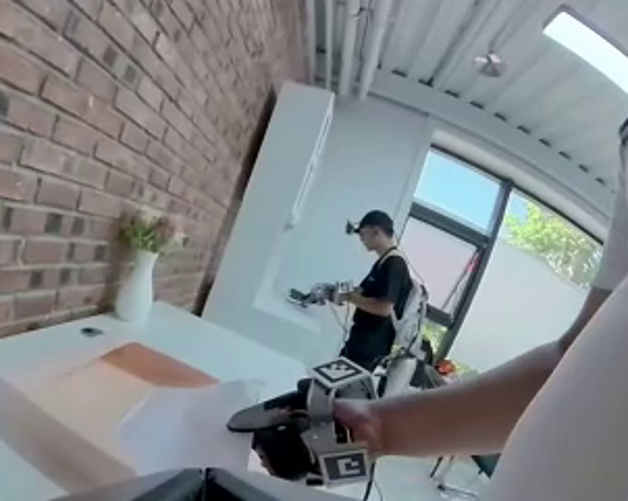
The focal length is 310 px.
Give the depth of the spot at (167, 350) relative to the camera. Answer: Around 27.4 in
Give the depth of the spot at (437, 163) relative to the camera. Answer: Around 135.3 in
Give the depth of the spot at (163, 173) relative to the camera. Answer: Around 35.4 in
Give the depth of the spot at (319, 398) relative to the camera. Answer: Around 14.2 in
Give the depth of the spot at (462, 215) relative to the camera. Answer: Around 135.8 in
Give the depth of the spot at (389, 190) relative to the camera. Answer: Around 122.6 in
